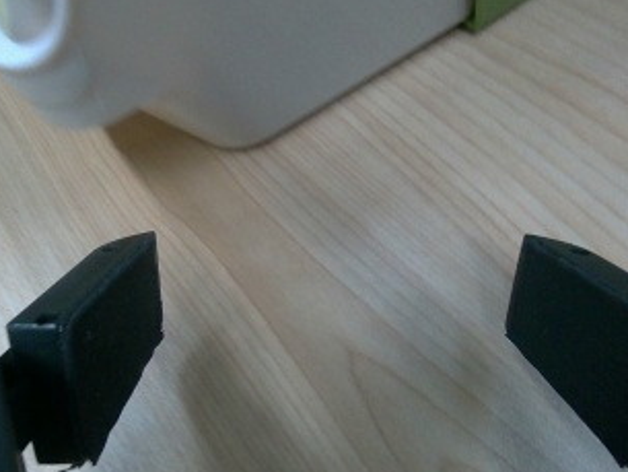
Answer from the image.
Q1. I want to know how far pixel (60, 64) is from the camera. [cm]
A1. Roughly 7.9 cm

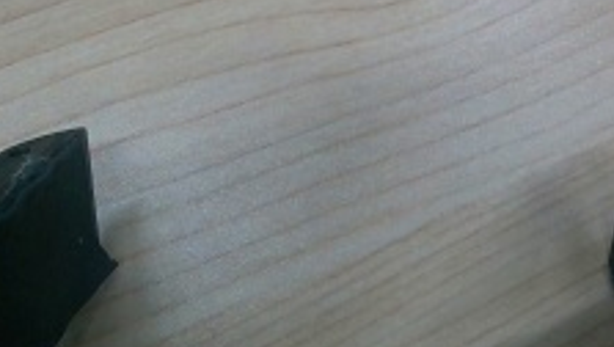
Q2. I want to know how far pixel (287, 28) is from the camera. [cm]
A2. Roughly 11.9 cm

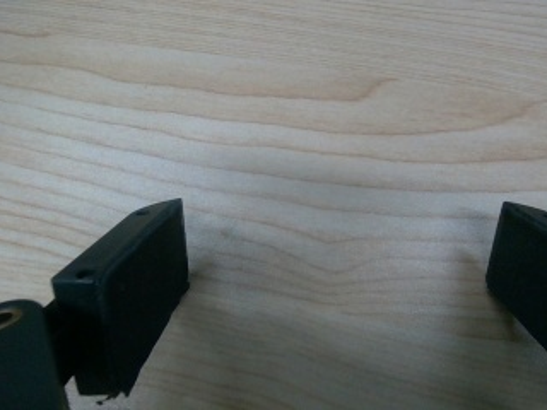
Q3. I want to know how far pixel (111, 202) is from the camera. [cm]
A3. Roughly 11.6 cm

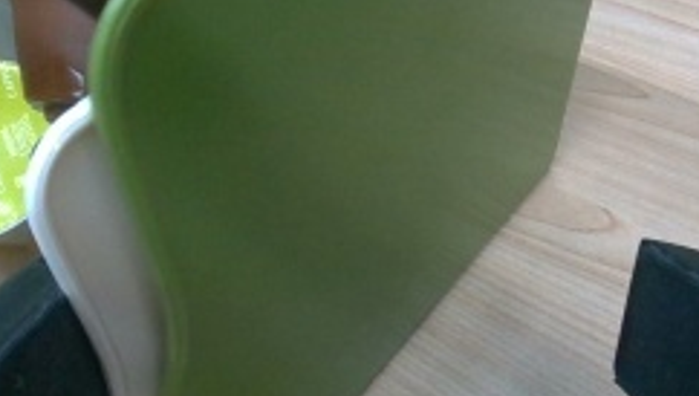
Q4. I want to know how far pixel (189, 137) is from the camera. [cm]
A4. Roughly 7.3 cm

